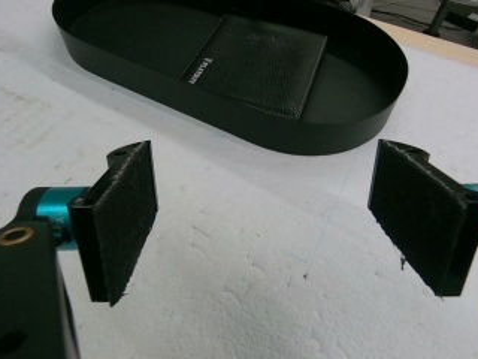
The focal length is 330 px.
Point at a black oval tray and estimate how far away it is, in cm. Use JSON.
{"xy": [135, 41], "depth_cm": 28.7}
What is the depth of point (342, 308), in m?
0.158
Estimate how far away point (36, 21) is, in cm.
30.1
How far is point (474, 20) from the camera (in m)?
1.483
